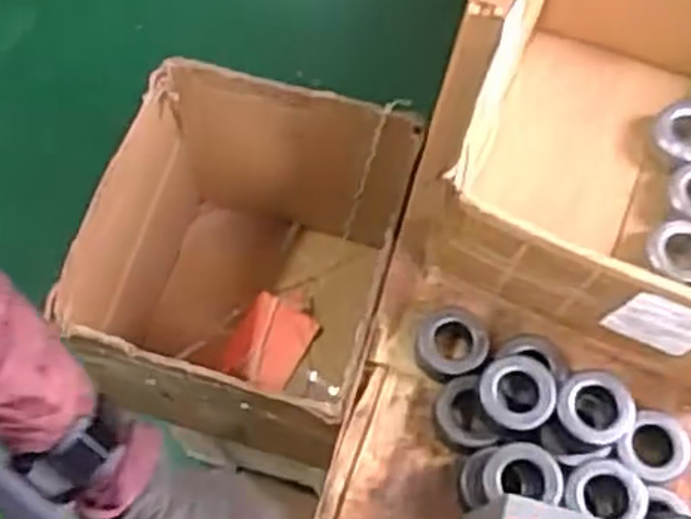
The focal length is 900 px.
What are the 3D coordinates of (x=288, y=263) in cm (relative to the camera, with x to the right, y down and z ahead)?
(-7.4, 0.5, 115.6)

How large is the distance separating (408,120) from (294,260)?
1.066 feet

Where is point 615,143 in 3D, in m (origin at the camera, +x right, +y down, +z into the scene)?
(0.264, -0.113, 0.887)

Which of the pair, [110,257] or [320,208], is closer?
[110,257]

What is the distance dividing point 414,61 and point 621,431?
4.583ft

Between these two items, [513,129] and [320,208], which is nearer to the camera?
[513,129]

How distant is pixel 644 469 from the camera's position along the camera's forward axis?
2.443 feet

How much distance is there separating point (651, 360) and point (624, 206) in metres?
0.162

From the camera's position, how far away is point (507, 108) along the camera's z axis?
89.6 cm

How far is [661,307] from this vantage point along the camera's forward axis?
672mm

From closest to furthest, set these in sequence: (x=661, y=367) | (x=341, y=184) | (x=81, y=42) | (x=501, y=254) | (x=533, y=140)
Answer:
1. (x=501, y=254)
2. (x=661, y=367)
3. (x=533, y=140)
4. (x=341, y=184)
5. (x=81, y=42)

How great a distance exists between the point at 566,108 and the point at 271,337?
0.450m

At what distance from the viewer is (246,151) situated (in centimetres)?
107.5

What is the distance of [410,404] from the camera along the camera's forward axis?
79.4 cm

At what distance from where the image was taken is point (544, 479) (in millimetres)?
704

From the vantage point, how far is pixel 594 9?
86.9cm

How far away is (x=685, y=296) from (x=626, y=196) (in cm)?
22.9

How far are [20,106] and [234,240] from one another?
3.046 ft

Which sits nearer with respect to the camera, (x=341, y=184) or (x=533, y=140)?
(x=533, y=140)

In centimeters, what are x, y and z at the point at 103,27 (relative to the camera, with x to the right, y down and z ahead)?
(-53.9, -51.6, 198.5)

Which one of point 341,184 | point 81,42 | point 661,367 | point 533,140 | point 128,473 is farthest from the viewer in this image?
point 81,42

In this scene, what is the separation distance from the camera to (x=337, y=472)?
0.774m

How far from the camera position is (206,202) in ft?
3.933
